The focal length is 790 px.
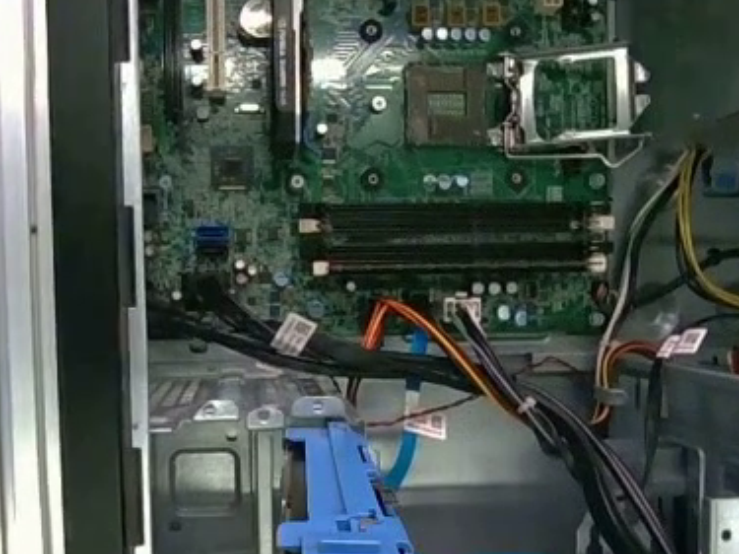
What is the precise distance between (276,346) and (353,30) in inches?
6.81

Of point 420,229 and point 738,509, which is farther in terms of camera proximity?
point 420,229

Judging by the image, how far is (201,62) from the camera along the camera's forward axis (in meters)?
0.39

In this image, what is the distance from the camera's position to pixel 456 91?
0.41 meters

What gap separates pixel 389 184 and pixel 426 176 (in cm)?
2.0

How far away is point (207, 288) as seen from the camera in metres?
0.34

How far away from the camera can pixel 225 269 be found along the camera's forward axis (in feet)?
1.28

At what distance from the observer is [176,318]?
13.68 inches

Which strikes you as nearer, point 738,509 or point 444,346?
point 738,509

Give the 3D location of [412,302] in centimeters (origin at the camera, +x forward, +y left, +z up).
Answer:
(38.8, -2.0, -1.3)

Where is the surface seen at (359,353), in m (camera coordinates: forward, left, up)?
(0.335, 0.005, -0.033)

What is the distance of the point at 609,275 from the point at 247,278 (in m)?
0.19

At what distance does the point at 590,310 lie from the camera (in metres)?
0.42

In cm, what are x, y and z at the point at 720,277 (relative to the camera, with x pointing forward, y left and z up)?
(44.4, -18.9, -0.1)

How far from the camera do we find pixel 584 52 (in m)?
0.40

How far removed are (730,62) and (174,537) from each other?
13.40 inches

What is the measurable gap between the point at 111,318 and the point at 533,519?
0.29 m

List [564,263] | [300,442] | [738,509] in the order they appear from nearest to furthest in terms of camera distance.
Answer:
1. [300,442]
2. [738,509]
3. [564,263]

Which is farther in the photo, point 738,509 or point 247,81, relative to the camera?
point 247,81

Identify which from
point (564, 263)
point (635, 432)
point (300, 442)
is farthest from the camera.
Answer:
point (564, 263)

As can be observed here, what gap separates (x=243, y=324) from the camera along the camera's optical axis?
1.097 ft

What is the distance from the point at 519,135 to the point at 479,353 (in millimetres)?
121

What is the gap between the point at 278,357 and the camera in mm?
337
